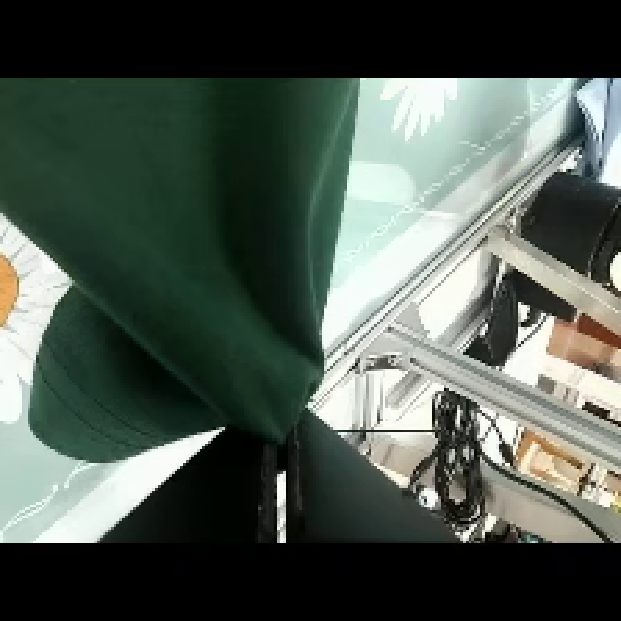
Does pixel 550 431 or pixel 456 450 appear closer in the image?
pixel 550 431

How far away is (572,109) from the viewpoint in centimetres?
66.5

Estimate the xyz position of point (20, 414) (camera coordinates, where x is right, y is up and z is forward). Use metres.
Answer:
(-0.107, -0.037, 0.265)

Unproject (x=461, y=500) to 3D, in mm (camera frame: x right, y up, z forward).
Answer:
(136, -142, 526)

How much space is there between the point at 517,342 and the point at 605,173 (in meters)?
0.206

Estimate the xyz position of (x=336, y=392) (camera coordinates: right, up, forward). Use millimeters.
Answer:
(34, -52, 481)

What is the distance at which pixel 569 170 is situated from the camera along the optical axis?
27.29 inches

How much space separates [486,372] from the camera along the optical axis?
445mm

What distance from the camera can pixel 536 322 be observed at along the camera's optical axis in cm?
74.4

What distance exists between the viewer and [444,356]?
464 mm

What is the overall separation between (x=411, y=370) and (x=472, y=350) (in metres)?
0.263

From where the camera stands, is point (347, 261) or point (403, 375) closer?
point (347, 261)

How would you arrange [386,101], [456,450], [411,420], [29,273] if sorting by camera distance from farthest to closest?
1. [411,420]
2. [456,450]
3. [386,101]
4. [29,273]

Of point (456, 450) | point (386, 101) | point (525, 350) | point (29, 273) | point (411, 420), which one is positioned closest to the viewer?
point (29, 273)

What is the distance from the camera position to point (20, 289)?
9.53 inches

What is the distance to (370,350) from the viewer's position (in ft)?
1.565

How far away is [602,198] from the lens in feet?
2.030

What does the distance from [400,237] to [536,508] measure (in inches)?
9.09

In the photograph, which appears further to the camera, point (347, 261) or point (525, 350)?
point (525, 350)

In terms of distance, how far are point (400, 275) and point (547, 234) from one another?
0.701ft

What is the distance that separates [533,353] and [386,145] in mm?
716

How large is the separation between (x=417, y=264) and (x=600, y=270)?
205mm

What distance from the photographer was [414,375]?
608mm
